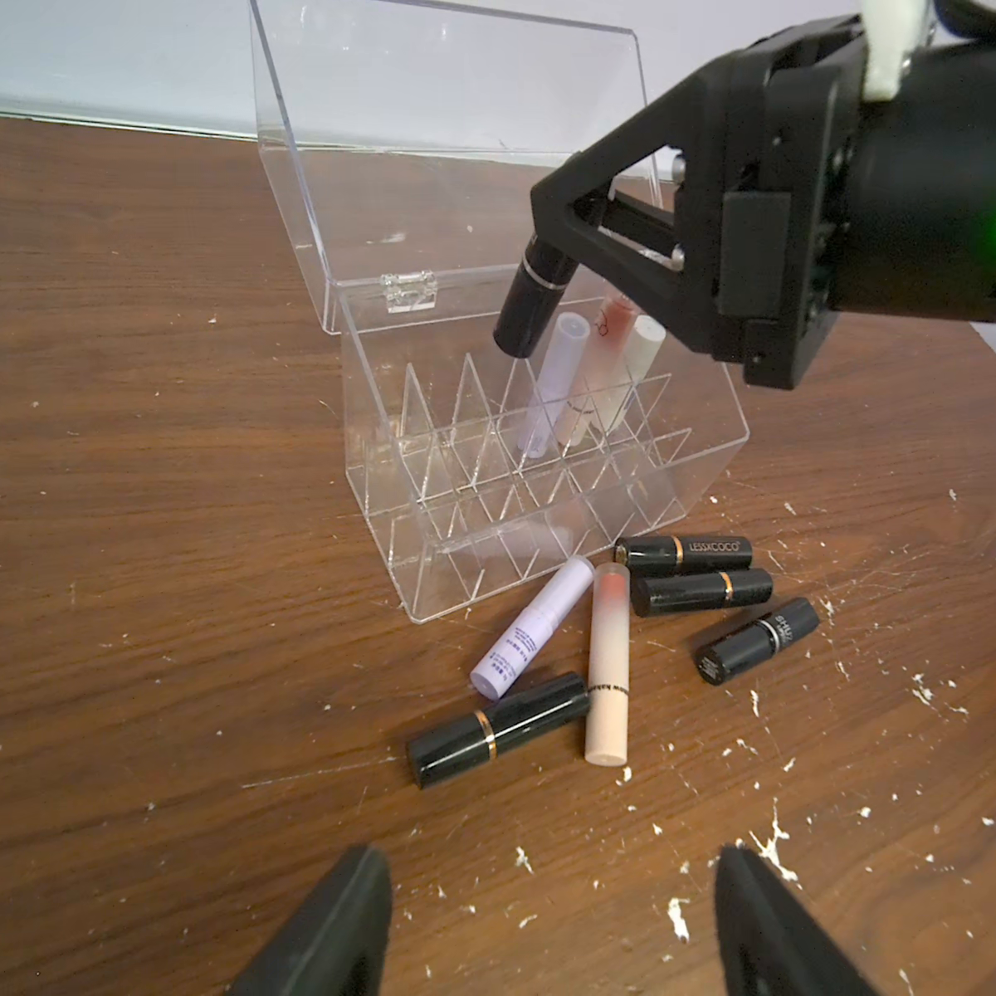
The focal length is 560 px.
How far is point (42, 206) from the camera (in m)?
0.322
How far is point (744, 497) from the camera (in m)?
0.370
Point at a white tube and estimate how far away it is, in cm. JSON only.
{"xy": [508, 658], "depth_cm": 24.8}
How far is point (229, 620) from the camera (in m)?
0.240
